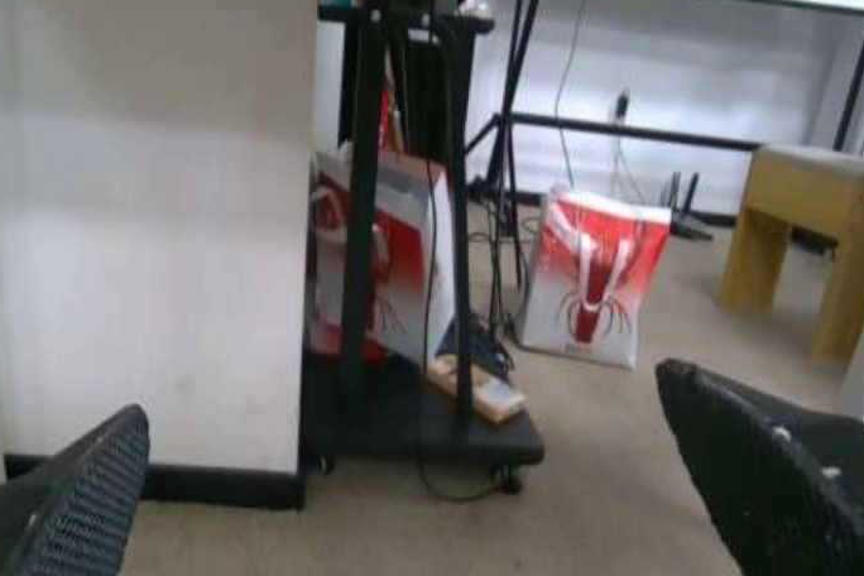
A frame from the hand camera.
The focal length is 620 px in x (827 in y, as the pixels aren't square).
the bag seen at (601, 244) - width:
0.3m
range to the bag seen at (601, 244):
1.5m
